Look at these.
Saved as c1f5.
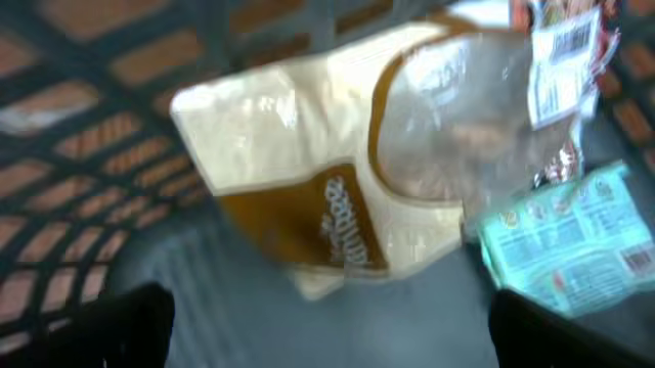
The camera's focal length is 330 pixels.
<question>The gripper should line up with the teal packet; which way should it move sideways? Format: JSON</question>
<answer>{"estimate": "right"}</answer>
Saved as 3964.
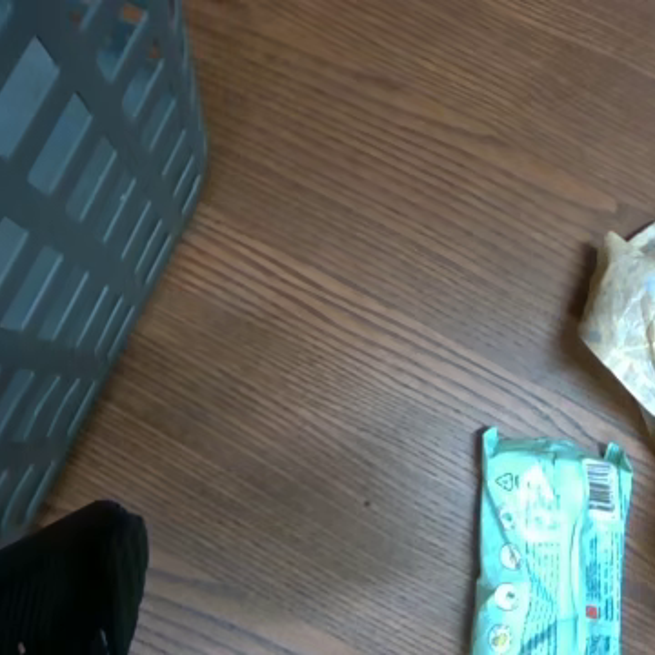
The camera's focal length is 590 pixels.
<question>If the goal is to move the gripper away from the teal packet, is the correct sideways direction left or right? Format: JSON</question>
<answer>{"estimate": "left"}</answer>
